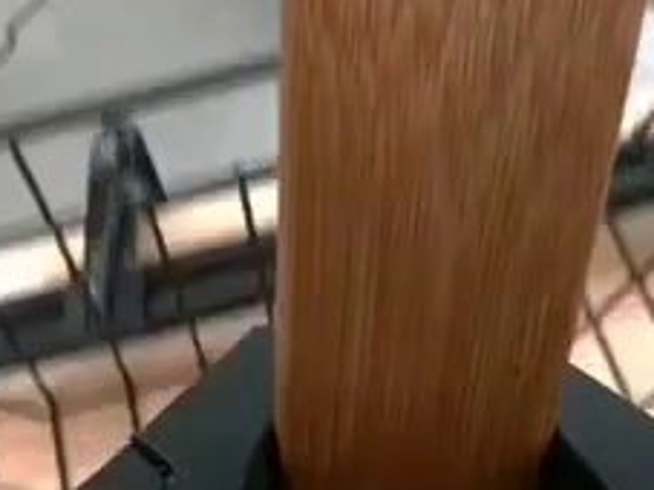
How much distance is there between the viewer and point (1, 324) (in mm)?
332

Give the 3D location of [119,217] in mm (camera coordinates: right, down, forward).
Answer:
(-77, -10, 341)

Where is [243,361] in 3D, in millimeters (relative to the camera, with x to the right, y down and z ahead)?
(-9, 12, 95)

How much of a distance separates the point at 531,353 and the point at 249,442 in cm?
2.4

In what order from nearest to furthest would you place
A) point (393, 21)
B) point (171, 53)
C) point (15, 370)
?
1. point (393, 21)
2. point (15, 370)
3. point (171, 53)

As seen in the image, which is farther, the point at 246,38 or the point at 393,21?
the point at 246,38

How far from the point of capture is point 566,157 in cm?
6.6

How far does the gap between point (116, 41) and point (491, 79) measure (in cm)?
149.9

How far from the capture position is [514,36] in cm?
6.2

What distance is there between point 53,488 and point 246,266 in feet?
0.34

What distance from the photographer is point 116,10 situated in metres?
1.52

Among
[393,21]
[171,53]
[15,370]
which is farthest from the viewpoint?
[171,53]

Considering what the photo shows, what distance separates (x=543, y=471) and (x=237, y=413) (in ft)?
0.09

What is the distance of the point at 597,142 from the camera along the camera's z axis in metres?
0.07

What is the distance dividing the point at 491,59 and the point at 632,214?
0.32 meters

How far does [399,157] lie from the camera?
0.07 metres

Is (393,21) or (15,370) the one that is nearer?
(393,21)

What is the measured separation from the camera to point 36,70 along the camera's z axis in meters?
1.46

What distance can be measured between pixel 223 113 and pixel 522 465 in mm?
1329

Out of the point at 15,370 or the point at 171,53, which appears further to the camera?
the point at 171,53

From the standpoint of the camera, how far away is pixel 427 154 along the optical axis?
65mm

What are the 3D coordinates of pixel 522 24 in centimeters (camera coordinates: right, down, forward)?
(1.3, -1.5, 6.2)

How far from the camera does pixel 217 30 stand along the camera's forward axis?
4.904 ft
